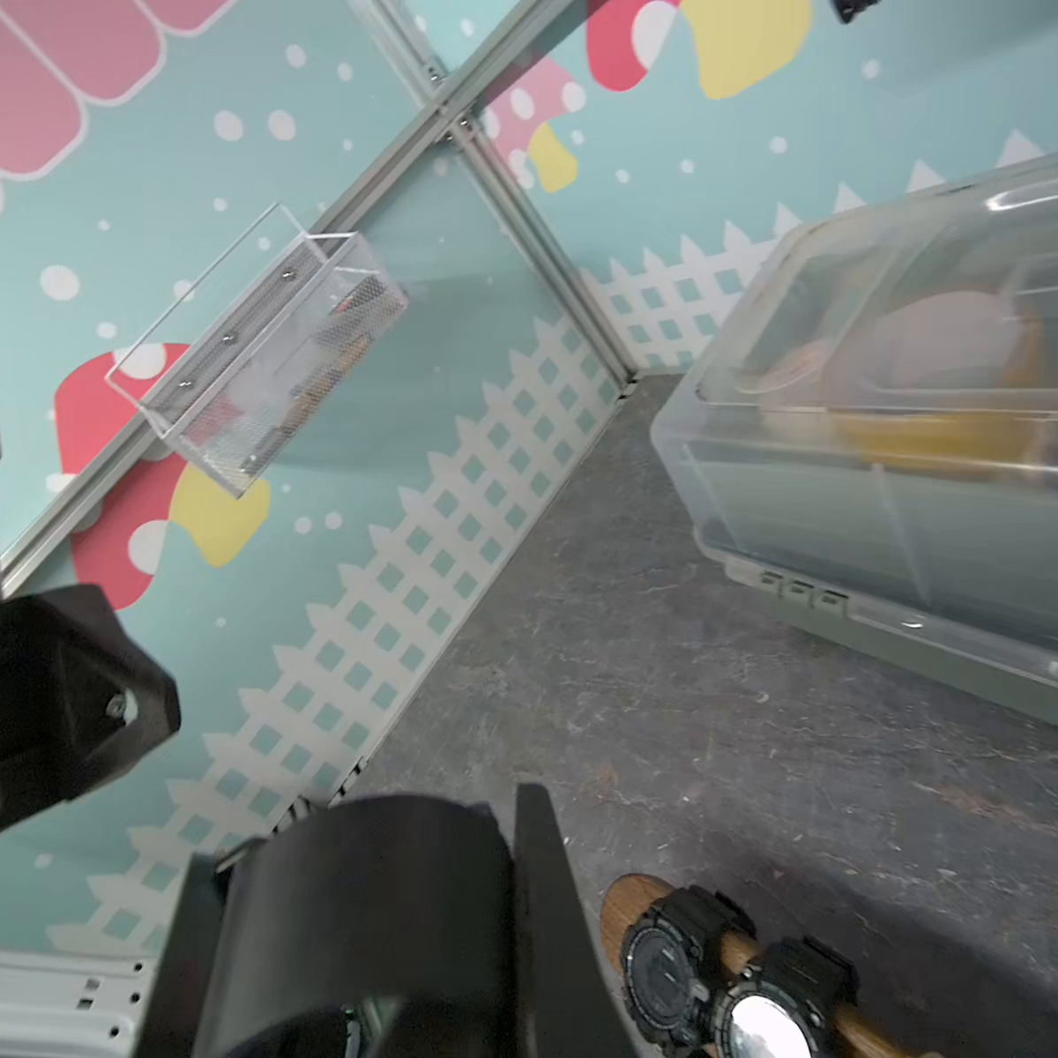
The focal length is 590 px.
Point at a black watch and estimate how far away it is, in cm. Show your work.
Location: (670, 945)
Edge pixels: (622, 942), (723, 987)
Size in the image = sqrt((723 - 622)**2 + (987 - 942)**2) = 111 px
Actual size ~ 5.2 cm
Distance = focal length * actual size / size in the image = 590 * 5.2 / 111 = 27.6 cm
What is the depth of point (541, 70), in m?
0.632
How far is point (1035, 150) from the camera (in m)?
0.422
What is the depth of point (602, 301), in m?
0.857
